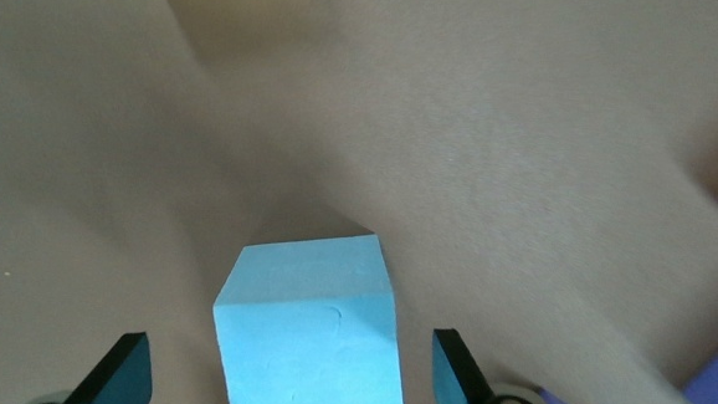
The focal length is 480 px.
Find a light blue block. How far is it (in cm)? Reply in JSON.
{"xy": [304, 308], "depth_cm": 16.0}
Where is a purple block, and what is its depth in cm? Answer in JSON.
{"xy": [699, 393], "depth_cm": 22.3}
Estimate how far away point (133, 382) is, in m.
0.14
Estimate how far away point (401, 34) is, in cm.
20.2
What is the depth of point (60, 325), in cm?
22.7
